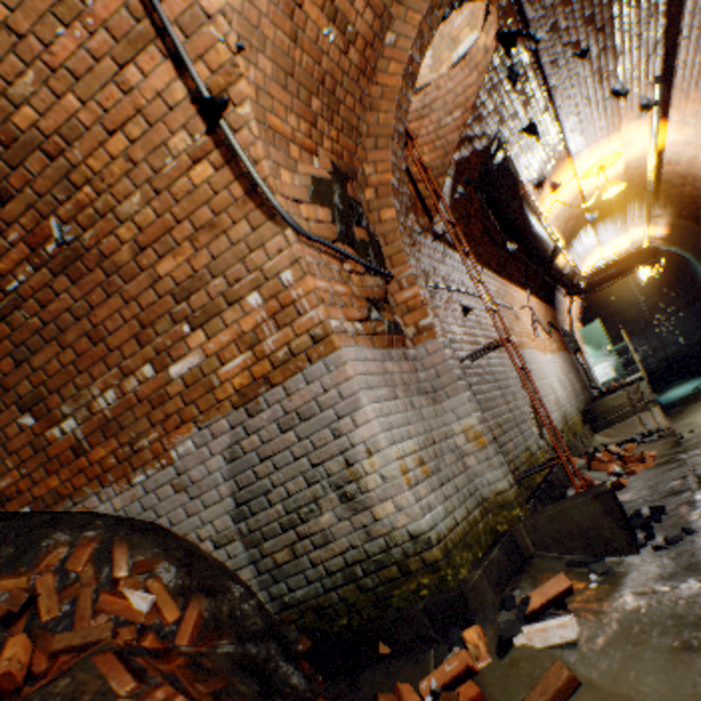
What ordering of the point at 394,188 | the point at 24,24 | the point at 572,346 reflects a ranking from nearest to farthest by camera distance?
the point at 24,24 < the point at 394,188 < the point at 572,346

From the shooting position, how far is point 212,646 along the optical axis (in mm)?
3752

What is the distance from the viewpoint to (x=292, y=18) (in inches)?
163

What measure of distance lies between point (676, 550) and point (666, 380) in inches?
900

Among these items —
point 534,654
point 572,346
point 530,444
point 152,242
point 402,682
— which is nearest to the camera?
point 534,654

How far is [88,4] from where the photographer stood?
12.1ft

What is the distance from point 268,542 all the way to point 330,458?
73 cm

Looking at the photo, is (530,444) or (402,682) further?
(530,444)

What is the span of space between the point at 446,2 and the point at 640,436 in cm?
791

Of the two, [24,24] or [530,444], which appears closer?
[24,24]

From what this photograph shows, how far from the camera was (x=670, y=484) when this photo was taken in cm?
616

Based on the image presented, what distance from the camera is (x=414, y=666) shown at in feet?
11.0

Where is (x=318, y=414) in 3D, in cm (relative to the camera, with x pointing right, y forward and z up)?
(-18, 391, -41)

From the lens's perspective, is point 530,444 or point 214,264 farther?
point 530,444

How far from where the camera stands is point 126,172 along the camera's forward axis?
13.4 ft

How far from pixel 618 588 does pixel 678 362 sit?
960 inches

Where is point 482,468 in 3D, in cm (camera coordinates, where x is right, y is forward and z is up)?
(103, 478, -92)

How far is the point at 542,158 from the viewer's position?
9878 mm

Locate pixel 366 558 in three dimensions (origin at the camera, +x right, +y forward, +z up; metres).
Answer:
(0.10, 3.78, -1.28)

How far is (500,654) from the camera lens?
3062 millimetres

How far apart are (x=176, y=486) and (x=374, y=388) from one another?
153 centimetres

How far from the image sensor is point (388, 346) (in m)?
4.55

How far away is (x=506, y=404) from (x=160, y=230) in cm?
426
